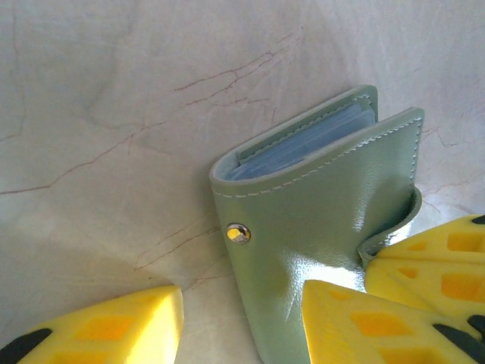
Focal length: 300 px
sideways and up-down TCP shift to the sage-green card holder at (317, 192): right 2.2 cm, up 3.2 cm
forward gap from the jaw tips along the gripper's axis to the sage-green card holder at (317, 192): 0.8 cm
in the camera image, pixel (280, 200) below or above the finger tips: above
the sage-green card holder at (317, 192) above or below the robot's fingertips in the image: above
